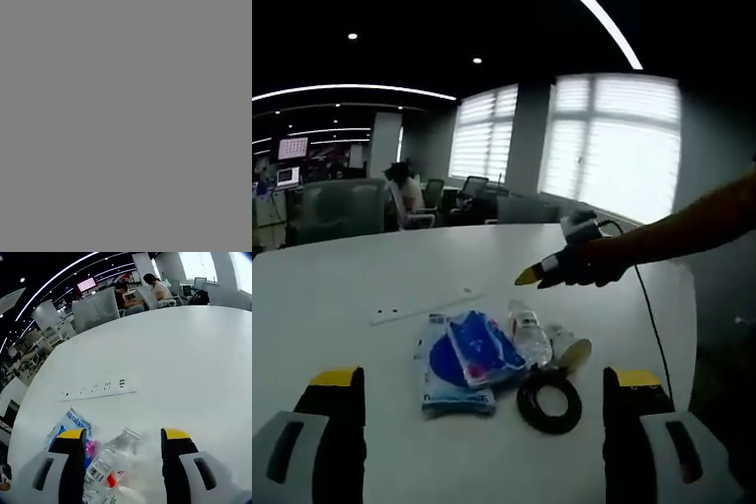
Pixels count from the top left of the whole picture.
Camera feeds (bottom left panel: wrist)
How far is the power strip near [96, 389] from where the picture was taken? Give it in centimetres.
Approximately 32.7 cm

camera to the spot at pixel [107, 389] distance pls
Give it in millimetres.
Approximately 314 mm

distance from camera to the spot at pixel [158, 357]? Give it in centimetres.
Approximately 33.2 cm

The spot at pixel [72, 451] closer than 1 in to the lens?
No

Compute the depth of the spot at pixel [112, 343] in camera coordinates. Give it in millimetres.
Approximately 496 mm

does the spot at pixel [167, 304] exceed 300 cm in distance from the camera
No

